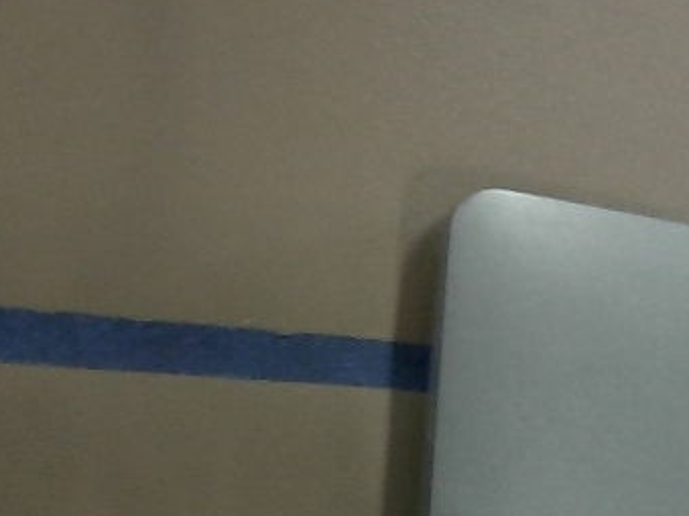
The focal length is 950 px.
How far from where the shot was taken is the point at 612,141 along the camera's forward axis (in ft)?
0.712

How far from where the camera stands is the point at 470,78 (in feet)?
0.687

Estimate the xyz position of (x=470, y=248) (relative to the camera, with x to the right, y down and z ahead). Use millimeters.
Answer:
(26, -2, 193)

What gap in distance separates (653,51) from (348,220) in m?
0.089

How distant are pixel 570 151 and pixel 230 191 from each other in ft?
0.256

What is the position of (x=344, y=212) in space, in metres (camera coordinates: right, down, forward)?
(0.000, -0.009, 0.196)

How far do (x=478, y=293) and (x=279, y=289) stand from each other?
4.0 cm

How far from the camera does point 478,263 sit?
0.193 metres

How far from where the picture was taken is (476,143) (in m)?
0.207

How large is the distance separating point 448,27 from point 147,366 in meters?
0.097

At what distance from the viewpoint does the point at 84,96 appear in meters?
0.186

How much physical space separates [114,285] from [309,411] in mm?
44

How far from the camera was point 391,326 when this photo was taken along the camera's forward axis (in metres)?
0.195

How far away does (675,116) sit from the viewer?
22.3 cm

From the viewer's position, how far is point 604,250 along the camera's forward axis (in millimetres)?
202

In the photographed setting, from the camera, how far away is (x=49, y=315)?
0.178 meters

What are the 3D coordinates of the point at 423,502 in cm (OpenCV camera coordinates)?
(1.6, 4.9, 18.5)

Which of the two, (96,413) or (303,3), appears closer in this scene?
(96,413)

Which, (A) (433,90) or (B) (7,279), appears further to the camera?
(A) (433,90)

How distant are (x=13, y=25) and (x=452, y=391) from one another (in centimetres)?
10.8
